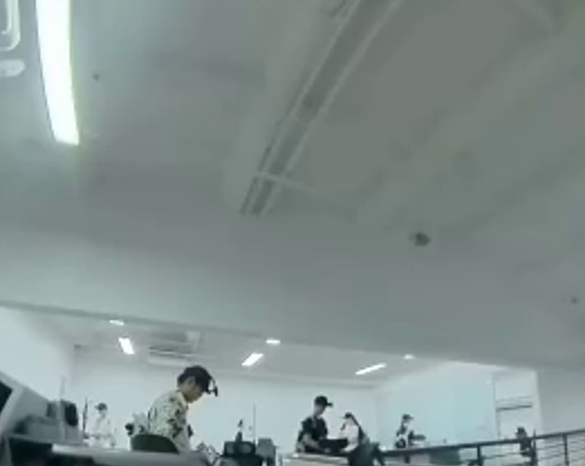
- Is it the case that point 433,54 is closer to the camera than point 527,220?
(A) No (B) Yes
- B
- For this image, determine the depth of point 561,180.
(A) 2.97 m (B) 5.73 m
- A
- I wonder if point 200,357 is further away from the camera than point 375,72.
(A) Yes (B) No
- A
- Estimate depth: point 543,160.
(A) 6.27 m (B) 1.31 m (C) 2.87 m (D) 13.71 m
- C
